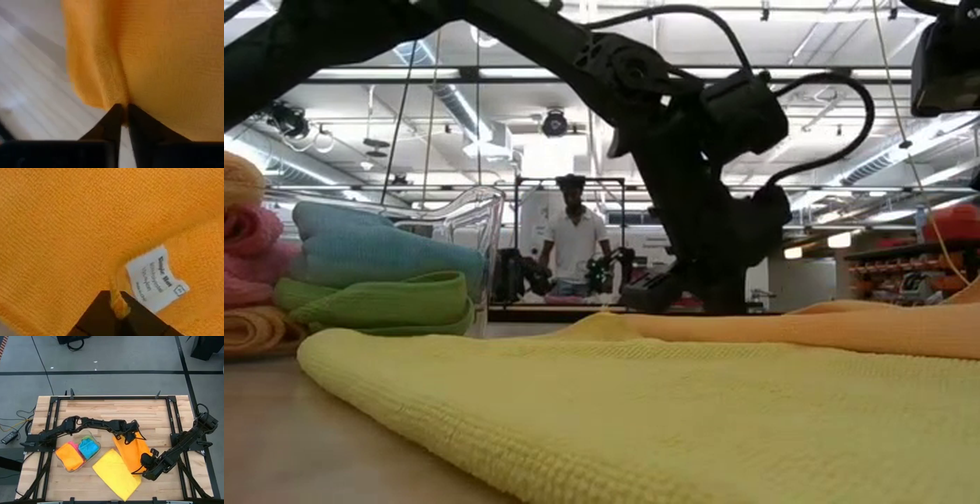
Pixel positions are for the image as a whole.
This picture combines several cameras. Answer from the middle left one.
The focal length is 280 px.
Estimate the distance between the camera and the white label at pixel (155, 283). A rough figure will do. Reply in plain English.
5 inches from the camera.

I'd like the distance from the camera to point (88, 283). A rough figure will do. Reply in plain English.
Its depth is about 5 inches.

Depth estimate for point (215, 206), please. A rough figure will do. Reply in plain English.
It's roughly 6 inches from the lens.

How far away does point (149, 236) sit from the point where this was shot? A rough figure will do. Reply in plain English.
5 inches, roughly.

